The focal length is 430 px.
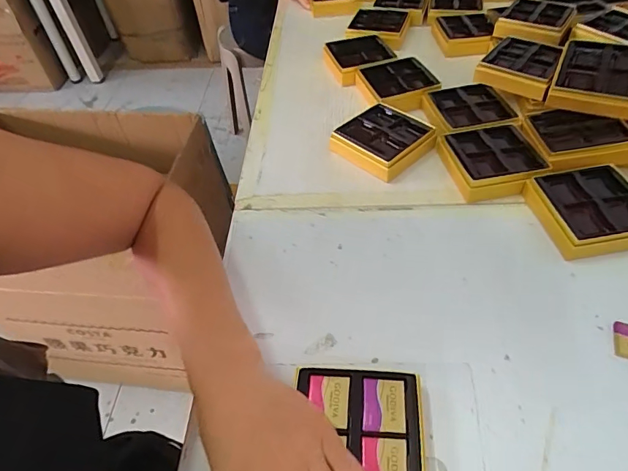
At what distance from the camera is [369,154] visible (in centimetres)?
52.1

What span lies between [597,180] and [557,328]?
19.4 cm

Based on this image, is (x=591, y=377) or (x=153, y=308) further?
(x=153, y=308)

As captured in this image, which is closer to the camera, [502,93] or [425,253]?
[425,253]

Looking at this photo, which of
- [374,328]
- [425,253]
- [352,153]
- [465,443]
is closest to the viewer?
[465,443]

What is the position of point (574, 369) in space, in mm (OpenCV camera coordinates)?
(217, 112, 354)

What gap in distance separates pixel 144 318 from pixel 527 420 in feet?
2.421

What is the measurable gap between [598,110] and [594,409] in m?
0.349

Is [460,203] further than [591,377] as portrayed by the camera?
Yes

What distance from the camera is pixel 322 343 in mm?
389

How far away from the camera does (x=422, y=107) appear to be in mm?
604

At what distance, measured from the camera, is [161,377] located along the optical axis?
3.483ft

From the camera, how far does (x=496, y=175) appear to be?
0.475 m

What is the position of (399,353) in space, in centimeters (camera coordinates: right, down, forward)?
(7.5, 10.3, 37.3)

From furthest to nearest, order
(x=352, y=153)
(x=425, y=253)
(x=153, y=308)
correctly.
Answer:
(x=153, y=308) > (x=352, y=153) > (x=425, y=253)

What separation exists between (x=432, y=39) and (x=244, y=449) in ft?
2.339

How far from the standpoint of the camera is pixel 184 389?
42.72 inches

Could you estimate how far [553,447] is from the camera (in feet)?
1.041

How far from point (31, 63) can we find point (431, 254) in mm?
2710

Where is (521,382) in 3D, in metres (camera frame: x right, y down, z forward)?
(0.170, 0.121, 0.349)

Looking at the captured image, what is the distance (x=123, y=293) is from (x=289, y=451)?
608 mm

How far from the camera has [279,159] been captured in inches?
23.48

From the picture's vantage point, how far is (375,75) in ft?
2.195
